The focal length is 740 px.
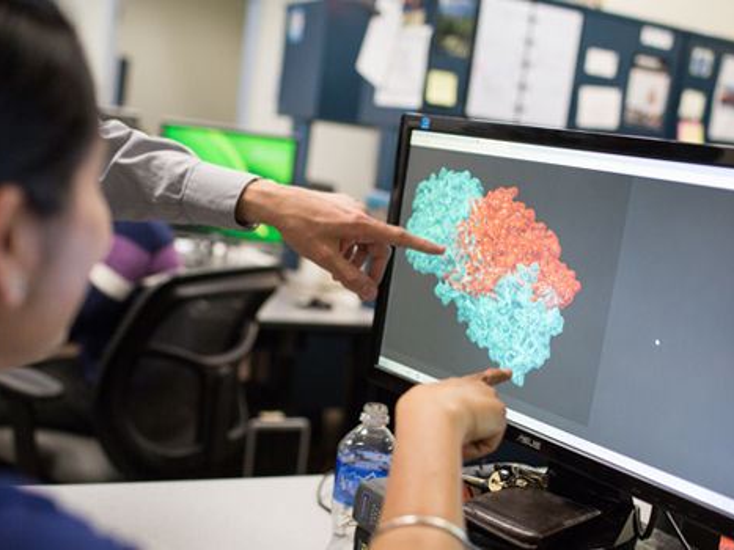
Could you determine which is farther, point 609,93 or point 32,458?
point 609,93

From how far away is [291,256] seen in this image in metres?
2.89

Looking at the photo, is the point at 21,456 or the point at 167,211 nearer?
the point at 167,211

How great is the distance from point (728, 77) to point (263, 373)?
196 centimetres

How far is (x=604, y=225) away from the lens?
0.72m

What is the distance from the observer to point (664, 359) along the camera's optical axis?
675mm

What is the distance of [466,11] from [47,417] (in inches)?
63.5

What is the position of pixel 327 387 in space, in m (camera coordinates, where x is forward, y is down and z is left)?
(2.74, 0.41, 0.15)

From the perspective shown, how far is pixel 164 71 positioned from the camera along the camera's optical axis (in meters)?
6.72

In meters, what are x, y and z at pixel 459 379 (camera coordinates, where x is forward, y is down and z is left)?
(0.71, 0.10, -0.09)

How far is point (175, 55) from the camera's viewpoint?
22.2 ft

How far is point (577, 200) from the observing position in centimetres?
74

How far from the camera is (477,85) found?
7.59ft

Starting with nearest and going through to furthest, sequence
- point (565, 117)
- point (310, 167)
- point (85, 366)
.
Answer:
point (85, 366), point (565, 117), point (310, 167)

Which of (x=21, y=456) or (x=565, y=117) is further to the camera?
(x=565, y=117)

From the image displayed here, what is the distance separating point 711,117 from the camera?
270 centimetres

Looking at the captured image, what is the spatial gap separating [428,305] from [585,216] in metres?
0.21

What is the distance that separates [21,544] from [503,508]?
1.61 feet

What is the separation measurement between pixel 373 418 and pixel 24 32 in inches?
24.8

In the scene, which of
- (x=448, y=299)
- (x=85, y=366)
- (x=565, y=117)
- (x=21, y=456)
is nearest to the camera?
(x=448, y=299)

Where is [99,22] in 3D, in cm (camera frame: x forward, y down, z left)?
(530, -182, 192)

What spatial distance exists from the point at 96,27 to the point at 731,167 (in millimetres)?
5454

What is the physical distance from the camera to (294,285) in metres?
2.63
